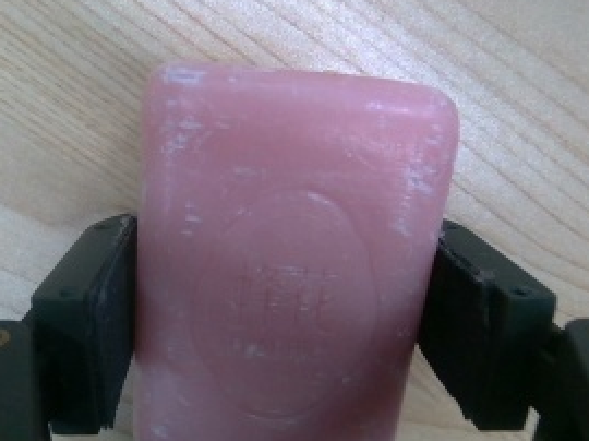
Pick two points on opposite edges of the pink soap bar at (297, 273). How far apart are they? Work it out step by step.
Actual size ≈ 4.3 cm
Edge pixels: (141, 261), (423, 283)
Size in the image = √((423 - 141)² + (283 - 261)²) = 283 px
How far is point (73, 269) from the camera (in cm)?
7.0
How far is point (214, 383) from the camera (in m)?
0.075
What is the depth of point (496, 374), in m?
0.069
